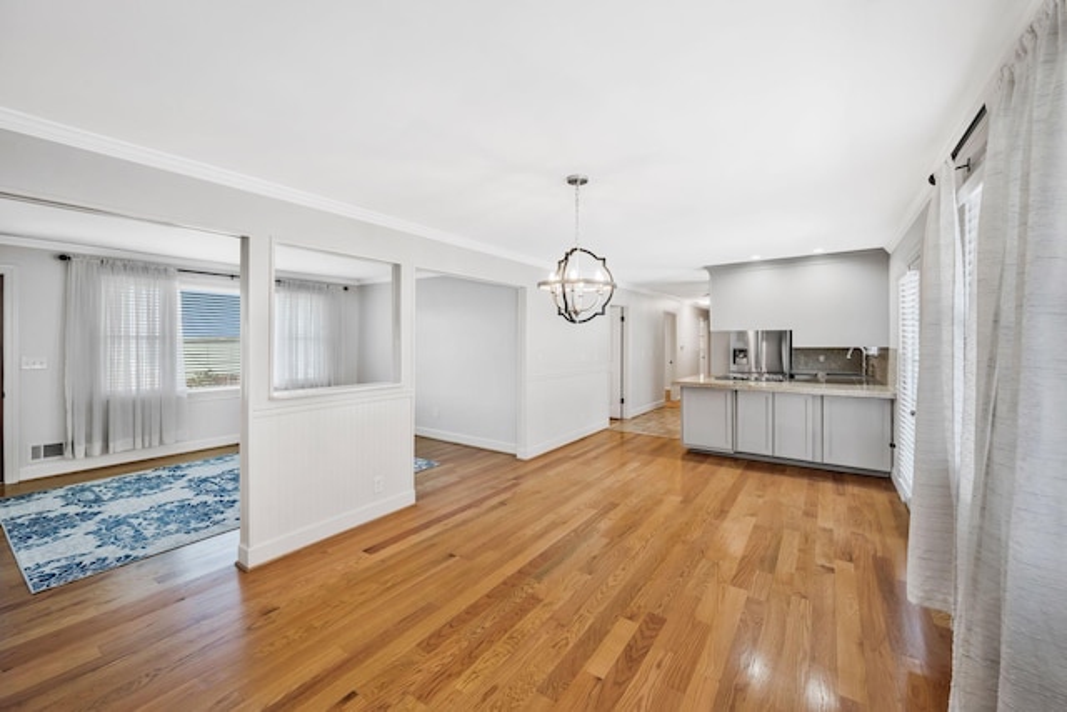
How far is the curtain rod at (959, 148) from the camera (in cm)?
203.3
